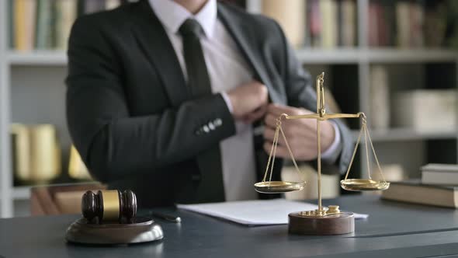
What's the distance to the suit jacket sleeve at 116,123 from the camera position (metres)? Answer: roughly 1.93m
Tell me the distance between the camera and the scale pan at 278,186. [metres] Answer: roughly 1.55m
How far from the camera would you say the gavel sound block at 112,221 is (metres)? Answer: roughly 1.51m
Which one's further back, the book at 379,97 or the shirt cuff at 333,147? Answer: the book
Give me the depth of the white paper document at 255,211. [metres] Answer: roughly 1.72m
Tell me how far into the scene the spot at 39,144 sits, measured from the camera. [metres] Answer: roughly 3.10m
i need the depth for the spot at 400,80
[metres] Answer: roughly 3.80m
